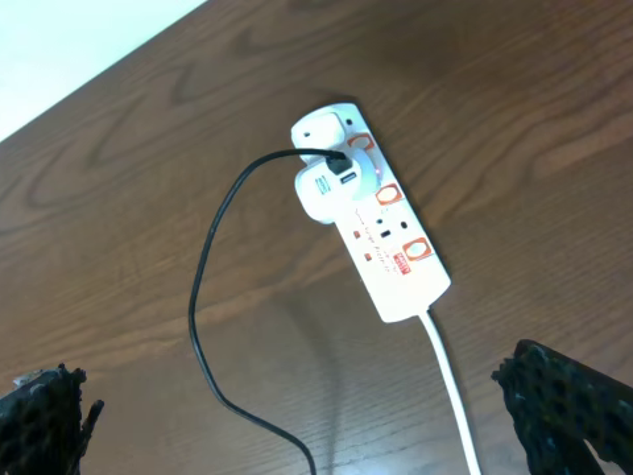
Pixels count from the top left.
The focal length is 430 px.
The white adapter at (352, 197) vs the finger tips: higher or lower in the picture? The white adapter at (352, 197) is higher in the picture.
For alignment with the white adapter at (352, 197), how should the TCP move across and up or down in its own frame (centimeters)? It's 6 centimeters right and 5 centimeters down in the gripper's frame.
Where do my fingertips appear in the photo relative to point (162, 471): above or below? The fingertips appear above point (162, 471) in the photo.
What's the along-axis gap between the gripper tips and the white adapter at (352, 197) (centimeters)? 27 centimeters forward.
